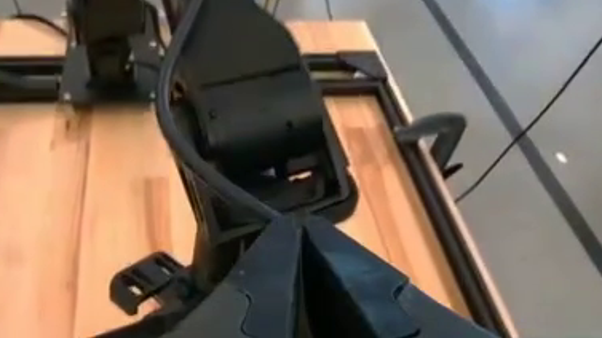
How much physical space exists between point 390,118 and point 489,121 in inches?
60.16

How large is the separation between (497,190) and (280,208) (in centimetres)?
176.0

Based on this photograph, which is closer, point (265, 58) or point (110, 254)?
point (265, 58)

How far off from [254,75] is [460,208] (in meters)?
1.644

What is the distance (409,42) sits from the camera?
238.2 cm

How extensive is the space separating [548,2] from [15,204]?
296.0 cm

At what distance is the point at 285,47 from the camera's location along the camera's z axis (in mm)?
267

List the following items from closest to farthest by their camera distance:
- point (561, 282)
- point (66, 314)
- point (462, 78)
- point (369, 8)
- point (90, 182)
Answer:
point (66, 314) < point (90, 182) < point (561, 282) < point (462, 78) < point (369, 8)

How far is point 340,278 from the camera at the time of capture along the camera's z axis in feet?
0.267

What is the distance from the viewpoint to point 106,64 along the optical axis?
0.617 metres

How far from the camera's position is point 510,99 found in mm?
2224

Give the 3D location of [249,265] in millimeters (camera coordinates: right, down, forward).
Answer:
(-8, 15, 81)

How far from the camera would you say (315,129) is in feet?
0.874

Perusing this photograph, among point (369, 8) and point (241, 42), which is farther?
point (369, 8)

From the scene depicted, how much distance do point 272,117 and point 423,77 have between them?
207.2 centimetres

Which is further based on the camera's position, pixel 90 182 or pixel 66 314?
pixel 90 182

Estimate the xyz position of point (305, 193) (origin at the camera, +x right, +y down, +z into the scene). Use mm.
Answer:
(2, 12, 269)

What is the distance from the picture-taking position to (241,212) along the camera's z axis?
24.4 centimetres

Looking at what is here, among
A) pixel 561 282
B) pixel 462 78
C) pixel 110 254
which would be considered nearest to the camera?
pixel 110 254

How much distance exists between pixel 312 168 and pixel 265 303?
20.9cm

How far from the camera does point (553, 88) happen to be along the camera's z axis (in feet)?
7.630

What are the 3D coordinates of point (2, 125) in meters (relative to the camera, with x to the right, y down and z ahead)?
(-0.361, -0.053, 0.594)

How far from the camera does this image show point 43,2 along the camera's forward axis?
6.750 ft
